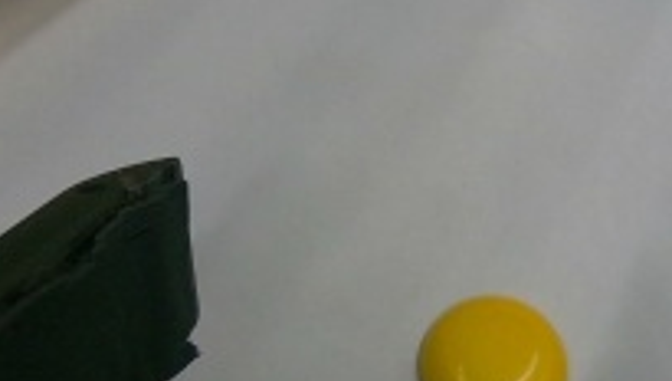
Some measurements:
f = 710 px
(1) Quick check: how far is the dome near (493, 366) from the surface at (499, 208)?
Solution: ~4.2 centimetres
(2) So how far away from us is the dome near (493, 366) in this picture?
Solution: ~13.7 centimetres
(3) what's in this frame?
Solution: A glossy yellow rounded object at the bottom edge and a dark, rough-edged piece at the lower left, against a plain pale grey surface.
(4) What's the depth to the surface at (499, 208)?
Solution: ~16.5 centimetres
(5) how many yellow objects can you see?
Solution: There is one yellow object.
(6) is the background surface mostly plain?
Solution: Yes, it's mostly plain.
